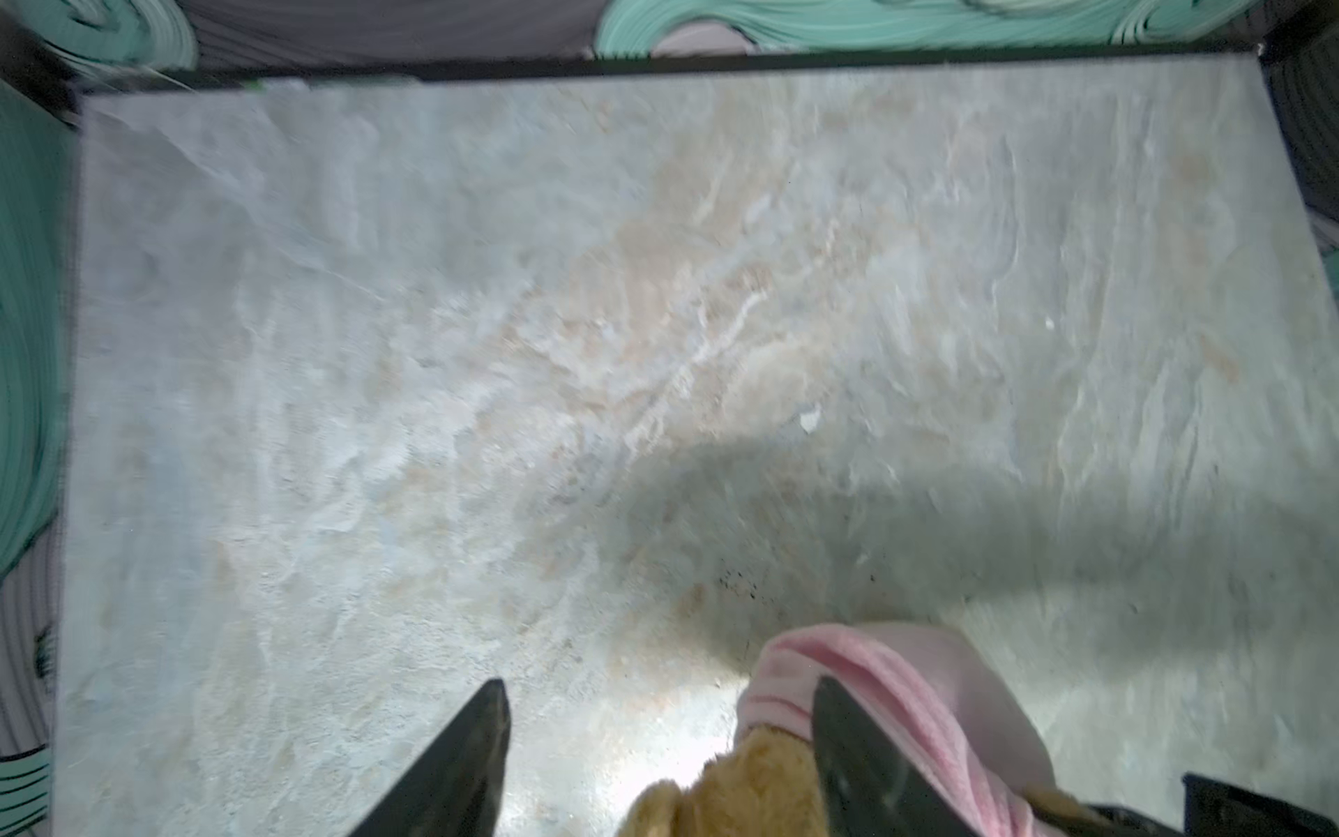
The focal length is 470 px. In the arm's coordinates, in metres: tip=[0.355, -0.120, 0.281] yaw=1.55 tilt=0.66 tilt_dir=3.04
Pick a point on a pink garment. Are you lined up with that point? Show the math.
Pink garment: at (862, 658)
Going straight down, the gripper lands at: (629, 575)
Gap right in the picture ≈ 0.105 m
Gap up in the picture ≈ -0.022 m
Picture right, in the arm's axes = (cos(yaw), sin(yaw)) = (cos(1.55), sin(1.55)) = (0.021, 1.000)
Picture up, in the arm's axes = (-sin(yaw), cos(yaw)) = (-1.000, 0.021)
Move = gap right · picture right + gap up · picture up = 0.105 · (0.021, 1.000) + (-0.022) · (-1.000, 0.021) = (0.024, 0.105) m
Goal = tip + move = (0.355, -0.120) + (0.024, 0.105) = (0.379, -0.015) m
Distance to move = √(0.024² + 0.105²) = 0.108 m
Lined up (within 0.02 m)? 0.108 ≥ 0.02, so no
